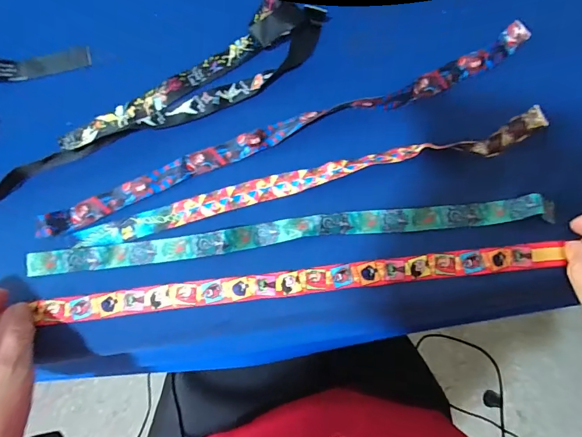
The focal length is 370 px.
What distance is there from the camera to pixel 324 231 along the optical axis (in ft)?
1.009

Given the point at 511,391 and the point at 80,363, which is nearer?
the point at 80,363

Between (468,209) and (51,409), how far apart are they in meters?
1.134

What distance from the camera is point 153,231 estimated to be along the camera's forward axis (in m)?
0.309

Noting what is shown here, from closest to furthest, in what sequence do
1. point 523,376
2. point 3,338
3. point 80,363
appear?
point 3,338, point 80,363, point 523,376

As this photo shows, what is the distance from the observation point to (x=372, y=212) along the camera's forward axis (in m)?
0.309

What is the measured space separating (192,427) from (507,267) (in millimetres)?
324

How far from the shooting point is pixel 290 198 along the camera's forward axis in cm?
31.4

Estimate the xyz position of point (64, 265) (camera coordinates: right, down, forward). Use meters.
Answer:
(-0.187, 0.039, 0.304)

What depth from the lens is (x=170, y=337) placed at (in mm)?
336

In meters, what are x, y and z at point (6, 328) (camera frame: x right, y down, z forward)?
(-0.209, 0.081, 0.270)

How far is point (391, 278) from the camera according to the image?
1.001ft

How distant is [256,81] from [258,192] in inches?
3.83

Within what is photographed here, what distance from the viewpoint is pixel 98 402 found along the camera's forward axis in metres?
1.016

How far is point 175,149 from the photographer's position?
326 millimetres

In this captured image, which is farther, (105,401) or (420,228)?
(105,401)

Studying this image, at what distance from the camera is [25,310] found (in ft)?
0.970

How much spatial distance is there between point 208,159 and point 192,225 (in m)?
0.058

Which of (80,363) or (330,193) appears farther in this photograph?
(80,363)

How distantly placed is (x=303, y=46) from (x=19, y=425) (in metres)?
0.356

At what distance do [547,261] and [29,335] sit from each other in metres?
0.415

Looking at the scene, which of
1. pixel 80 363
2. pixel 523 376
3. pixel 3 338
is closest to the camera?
pixel 3 338

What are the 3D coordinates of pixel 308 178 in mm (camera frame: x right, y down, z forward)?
(15, -34, 311)
